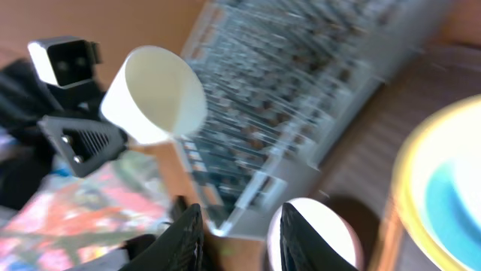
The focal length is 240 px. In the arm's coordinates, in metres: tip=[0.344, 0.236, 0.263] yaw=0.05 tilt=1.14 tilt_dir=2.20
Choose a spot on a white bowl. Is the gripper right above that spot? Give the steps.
White bowl: at (331, 229)
Going straight down, the gripper lands at: (432, 238)
Error right in the picture ≈ -0.088 m
Error up in the picture ≈ 0.010 m
Picture right, in the arm's axes = (cos(yaw), sin(yaw)) = (cos(0.05), sin(0.05)) = (0.999, 0.050)
Picture up, in the arm's axes = (-sin(yaw), cos(yaw)) = (-0.050, 0.999)
Move = error right * picture right + error up * picture up = -0.088 * (0.999, 0.050) + 0.010 * (-0.050, 0.999) = (-0.088, 0.006) m
New position = tip + move = (0.344, 0.236) + (-0.088, 0.006) = (0.256, 0.242) m
Length of the move = sqrt((-0.088)^2 + 0.006^2) = 0.088 m
Lined up (within 0.02 m)? 0.088 >= 0.02, so no
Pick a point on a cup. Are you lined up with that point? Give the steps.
Cup: at (154, 95)
Going straight down, the gripper lands at: (432, 238)
Error right in the picture ≈ -0.086 m
Error up in the picture ≈ 0.098 m
Picture right, in the arm's axes = (cos(yaw), sin(yaw)) = (cos(0.05), sin(0.05)) = (0.999, 0.050)
Picture up, in the arm's axes = (-sin(yaw), cos(yaw)) = (-0.050, 0.999)
Move = error right * picture right + error up * picture up = -0.086 * (0.999, 0.050) + 0.098 * (-0.050, 0.999) = (-0.091, 0.094) m
New position = tip + move = (0.344, 0.236) + (-0.091, 0.094) = (0.253, 0.330) m
Length of the move = sqrt((-0.091)^2 + 0.094^2) = 0.131 m
Lined up (within 0.02 m)? 0.131 >= 0.02, so no
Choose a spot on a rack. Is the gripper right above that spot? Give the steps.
Rack: at (301, 89)
Going straight down, the gripper lands at: (432, 238)
Error right in the picture ≈ -0.127 m
Error up in the picture ≈ 0.245 m
Picture right, in the arm's axes = (cos(yaw), sin(yaw)) = (cos(0.05), sin(0.05)) = (0.999, 0.050)
Picture up, in the arm's axes = (-sin(yaw), cos(yaw)) = (-0.050, 0.999)
Move = error right * picture right + error up * picture up = -0.127 * (0.999, 0.050) + 0.245 * (-0.050, 0.999) = (-0.139, 0.238) m
New position = tip + move = (0.344, 0.236) + (-0.139, 0.238) = (0.205, 0.474) m
Length of the move = sqrt((-0.139)^2 + 0.238^2) = 0.276 m
Lined up (within 0.02 m)? 0.276 >= 0.02, so no
